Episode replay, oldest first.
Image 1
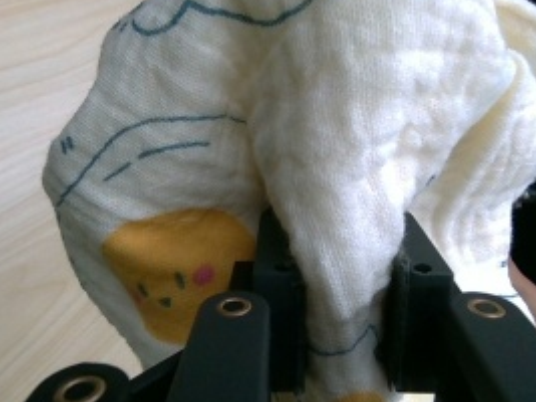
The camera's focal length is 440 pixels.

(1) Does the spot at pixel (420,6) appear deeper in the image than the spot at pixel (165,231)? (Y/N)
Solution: N.
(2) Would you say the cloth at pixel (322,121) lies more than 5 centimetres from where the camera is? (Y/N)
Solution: Y.
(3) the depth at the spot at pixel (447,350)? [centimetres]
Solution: 7.2 centimetres.
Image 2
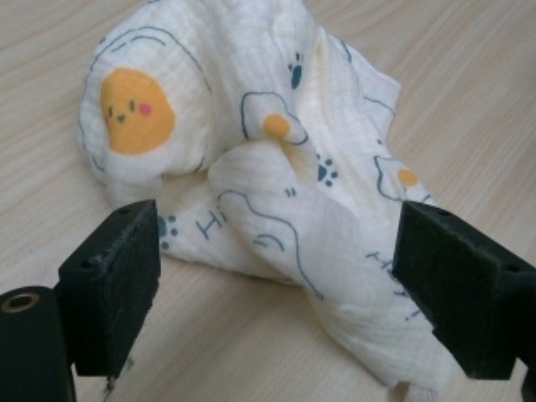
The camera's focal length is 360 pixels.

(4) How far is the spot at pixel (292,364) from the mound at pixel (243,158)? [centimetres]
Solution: 8.6 centimetres.
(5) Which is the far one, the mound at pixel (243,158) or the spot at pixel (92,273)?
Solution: The mound at pixel (243,158).
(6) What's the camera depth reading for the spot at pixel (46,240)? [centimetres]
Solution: 14.9 centimetres.
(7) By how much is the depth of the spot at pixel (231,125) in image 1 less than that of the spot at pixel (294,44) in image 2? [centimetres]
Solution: 6.0 centimetres.
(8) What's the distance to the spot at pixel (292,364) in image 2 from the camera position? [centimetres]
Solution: 14.8 centimetres.
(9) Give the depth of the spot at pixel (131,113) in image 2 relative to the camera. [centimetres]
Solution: 13.4 centimetres.
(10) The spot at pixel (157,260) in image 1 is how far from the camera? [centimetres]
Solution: 9.9 centimetres.
